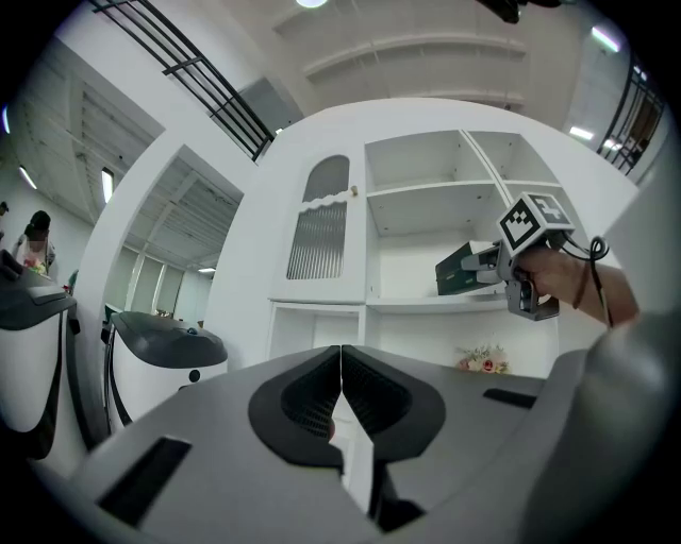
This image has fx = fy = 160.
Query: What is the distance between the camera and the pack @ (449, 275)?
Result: 335 mm
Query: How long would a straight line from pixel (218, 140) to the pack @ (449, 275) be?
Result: 2050 mm
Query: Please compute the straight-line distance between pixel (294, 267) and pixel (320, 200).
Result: 240 mm
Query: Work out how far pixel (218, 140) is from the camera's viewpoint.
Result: 1074 mm
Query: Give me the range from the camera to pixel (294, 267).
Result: 457 mm
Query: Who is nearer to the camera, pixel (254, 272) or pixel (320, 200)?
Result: pixel (320, 200)
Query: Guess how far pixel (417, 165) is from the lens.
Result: 601 mm
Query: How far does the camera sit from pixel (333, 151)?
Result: 590 mm
